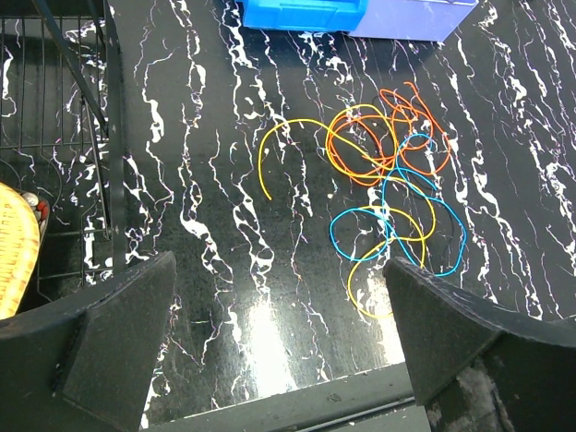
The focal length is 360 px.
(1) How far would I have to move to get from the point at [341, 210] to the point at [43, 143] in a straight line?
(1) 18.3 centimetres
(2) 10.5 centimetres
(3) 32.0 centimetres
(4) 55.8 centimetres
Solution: (3)
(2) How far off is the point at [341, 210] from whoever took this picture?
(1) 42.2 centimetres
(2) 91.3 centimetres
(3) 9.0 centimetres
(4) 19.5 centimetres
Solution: (1)
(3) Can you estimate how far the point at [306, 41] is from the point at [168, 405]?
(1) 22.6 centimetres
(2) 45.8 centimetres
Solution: (2)
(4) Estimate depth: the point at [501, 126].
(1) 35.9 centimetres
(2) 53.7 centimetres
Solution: (2)
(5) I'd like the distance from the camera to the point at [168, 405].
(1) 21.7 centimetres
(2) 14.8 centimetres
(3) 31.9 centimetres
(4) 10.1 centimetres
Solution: (3)
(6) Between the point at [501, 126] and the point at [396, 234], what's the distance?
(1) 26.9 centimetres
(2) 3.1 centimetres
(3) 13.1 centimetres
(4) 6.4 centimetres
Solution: (1)
